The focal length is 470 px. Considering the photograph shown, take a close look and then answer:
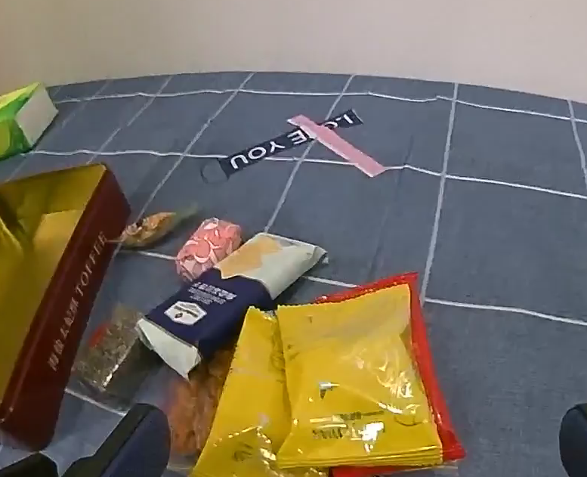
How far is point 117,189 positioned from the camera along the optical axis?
0.384m

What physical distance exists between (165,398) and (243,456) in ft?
0.291

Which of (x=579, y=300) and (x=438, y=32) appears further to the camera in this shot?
(x=438, y=32)

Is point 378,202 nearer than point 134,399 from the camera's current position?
No

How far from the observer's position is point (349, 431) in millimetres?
191

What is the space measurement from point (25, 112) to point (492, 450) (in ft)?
2.073

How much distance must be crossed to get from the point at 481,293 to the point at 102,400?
258 millimetres

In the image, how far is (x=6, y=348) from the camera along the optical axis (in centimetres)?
32.0

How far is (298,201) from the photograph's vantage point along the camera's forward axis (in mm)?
370

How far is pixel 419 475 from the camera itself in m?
0.209

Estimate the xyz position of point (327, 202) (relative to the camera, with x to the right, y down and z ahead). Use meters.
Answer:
(0.026, -0.028, 0.363)

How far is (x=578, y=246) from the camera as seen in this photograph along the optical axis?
29.1cm

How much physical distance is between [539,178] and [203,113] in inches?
13.85

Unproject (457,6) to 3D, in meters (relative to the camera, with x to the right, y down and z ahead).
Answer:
(0.158, -0.242, 0.414)

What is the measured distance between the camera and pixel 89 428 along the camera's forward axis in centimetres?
26.1

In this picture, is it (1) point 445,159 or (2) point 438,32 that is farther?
(2) point 438,32

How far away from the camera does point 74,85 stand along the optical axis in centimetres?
67.1

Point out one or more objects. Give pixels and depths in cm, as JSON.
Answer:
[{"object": "red pouch", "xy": [428, 364], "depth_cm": 21.4}]
